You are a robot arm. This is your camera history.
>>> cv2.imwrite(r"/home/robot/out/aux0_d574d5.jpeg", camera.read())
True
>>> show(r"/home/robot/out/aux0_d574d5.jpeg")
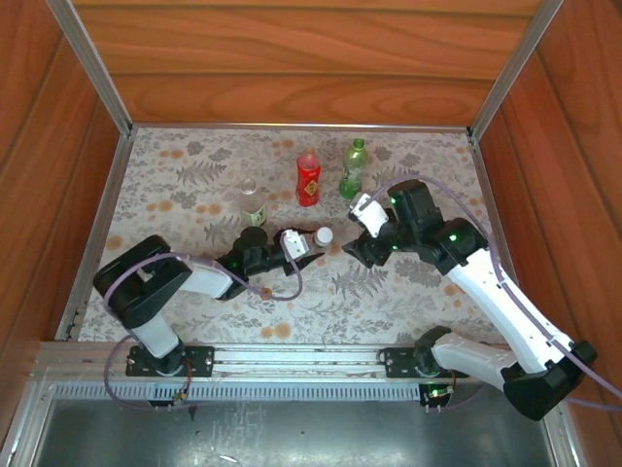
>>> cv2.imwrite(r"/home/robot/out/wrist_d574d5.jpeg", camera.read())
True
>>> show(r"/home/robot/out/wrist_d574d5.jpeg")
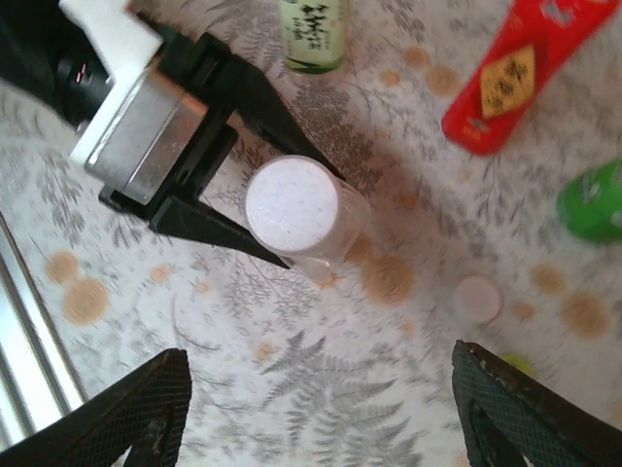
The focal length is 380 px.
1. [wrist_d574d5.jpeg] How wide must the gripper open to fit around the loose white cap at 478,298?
4.0 centimetres.
